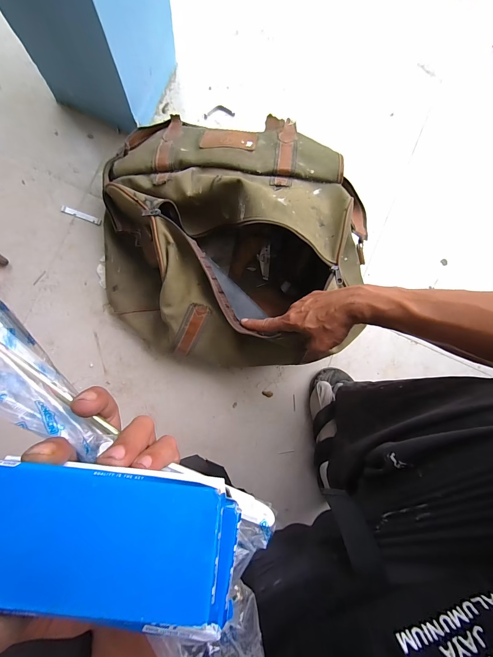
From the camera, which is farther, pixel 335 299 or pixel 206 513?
pixel 335 299

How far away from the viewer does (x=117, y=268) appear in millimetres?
525

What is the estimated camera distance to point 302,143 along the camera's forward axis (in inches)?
19.29

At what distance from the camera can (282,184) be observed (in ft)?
1.495

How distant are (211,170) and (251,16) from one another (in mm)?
447

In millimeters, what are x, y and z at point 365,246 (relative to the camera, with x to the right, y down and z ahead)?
(275, -190, 637)

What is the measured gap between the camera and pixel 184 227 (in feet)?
1.630

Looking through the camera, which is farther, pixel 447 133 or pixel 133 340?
pixel 447 133

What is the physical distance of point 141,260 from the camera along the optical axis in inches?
20.86

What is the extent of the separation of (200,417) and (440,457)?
0.421m

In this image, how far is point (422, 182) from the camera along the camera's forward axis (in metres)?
0.640

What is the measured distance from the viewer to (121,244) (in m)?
0.526

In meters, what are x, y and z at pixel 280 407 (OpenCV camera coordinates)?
(0.073, 0.169, 0.592)

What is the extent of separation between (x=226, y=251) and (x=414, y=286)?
1.413 feet

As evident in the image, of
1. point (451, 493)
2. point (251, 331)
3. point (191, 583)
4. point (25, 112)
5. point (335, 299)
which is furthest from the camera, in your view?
point (25, 112)

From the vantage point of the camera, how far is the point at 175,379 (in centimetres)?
56.9

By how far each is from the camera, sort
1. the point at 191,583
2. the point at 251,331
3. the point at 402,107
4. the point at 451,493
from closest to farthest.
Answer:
1. the point at 191,583
2. the point at 451,493
3. the point at 251,331
4. the point at 402,107

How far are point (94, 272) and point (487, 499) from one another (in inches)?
25.51

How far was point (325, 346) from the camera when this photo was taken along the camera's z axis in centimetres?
36.7

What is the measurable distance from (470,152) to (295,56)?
464 millimetres

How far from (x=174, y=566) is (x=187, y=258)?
39.7cm

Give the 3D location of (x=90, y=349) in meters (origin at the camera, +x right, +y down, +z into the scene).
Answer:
(-0.309, 0.042, 0.548)
